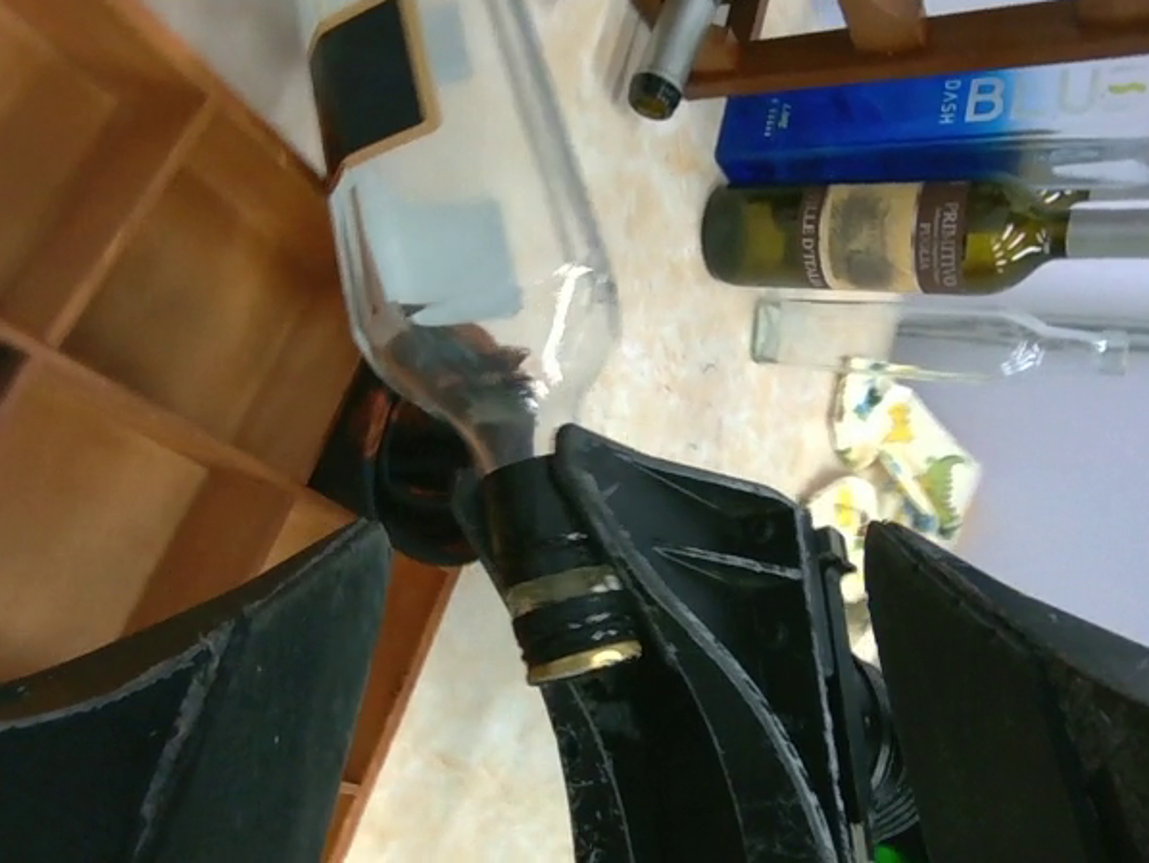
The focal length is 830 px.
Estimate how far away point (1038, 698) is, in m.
0.071
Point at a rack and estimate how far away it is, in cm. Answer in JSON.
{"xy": [1121, 18], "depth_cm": 39.4}
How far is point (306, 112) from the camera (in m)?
0.305
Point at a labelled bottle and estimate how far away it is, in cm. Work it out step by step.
Position in the image: (957, 237)
Edges: (956, 183), (956, 293)
Apparent span = 293 - 183 = 110 px
Real span ≈ 6.5 cm
Distance from the camera = focal length · real span / apparent span = 830 · 6.5 / 110 = 49.0 cm
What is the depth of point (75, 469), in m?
0.249
